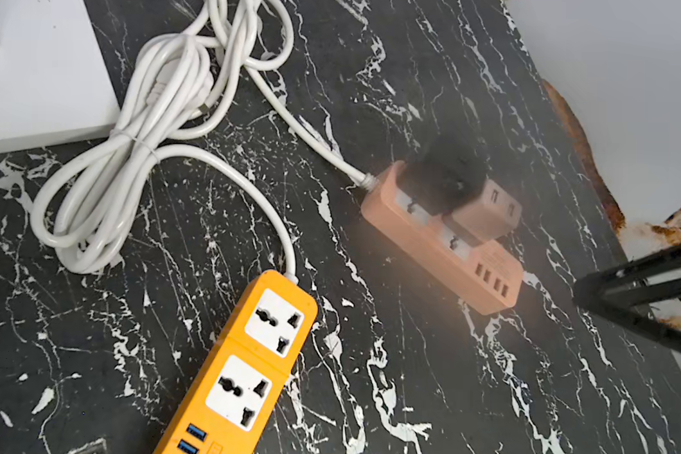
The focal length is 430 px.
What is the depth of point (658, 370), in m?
0.487
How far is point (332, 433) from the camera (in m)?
0.318
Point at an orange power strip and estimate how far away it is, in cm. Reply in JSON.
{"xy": [227, 403], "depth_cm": 26.3}
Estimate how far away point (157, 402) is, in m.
0.277
